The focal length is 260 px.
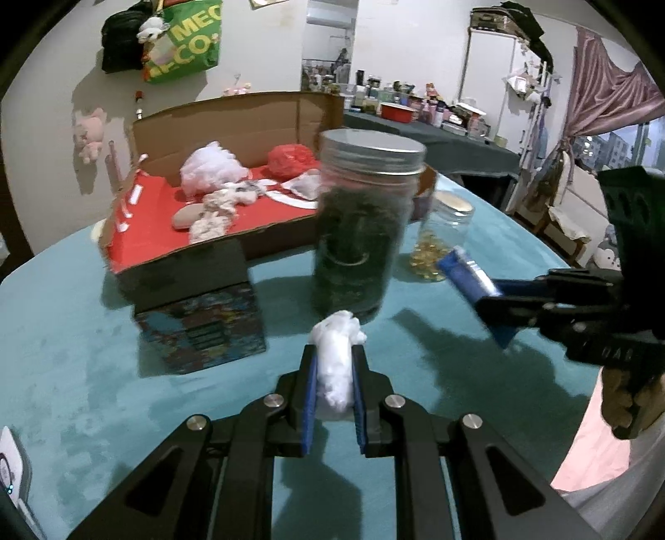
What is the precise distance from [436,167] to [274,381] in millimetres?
1070

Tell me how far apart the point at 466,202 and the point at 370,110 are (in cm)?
118.7

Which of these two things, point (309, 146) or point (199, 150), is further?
point (309, 146)

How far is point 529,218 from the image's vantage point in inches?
79.95

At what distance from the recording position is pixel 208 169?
0.279m

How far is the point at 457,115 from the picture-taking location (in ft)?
3.921

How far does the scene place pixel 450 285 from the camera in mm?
231

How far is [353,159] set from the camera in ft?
0.352

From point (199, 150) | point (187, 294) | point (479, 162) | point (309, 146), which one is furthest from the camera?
point (479, 162)

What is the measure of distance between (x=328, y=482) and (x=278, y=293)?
0.145 metres

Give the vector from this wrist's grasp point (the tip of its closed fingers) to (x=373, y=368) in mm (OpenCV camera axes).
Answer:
(27, 19, 33)

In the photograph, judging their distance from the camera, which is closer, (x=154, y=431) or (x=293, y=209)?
(x=154, y=431)

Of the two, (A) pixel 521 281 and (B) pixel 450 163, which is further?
(B) pixel 450 163

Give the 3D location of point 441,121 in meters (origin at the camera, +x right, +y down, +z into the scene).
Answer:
(0.605, -0.931, 1.110)

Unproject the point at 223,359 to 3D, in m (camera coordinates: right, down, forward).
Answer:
(-0.072, 0.047, 0.152)

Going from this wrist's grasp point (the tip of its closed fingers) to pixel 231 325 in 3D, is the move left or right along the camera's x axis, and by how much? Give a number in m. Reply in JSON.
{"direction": "left", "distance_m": 0.057}

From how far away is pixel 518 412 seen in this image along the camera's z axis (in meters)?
0.138

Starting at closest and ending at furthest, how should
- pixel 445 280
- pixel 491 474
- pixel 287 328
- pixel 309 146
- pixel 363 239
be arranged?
pixel 491 474 → pixel 363 239 → pixel 287 328 → pixel 445 280 → pixel 309 146

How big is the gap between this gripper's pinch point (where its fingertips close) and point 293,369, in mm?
42

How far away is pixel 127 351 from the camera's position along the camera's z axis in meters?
0.145

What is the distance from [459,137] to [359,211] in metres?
1.234

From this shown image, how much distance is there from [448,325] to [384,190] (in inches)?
5.20

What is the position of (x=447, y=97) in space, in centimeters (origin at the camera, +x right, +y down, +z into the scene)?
(86.8, -145.2, 139.4)

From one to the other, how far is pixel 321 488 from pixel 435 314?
159 millimetres

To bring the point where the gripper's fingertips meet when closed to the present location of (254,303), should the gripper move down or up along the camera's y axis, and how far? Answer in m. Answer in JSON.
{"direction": "up", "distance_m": 0.026}

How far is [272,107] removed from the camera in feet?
1.116

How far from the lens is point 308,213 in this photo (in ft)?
0.967
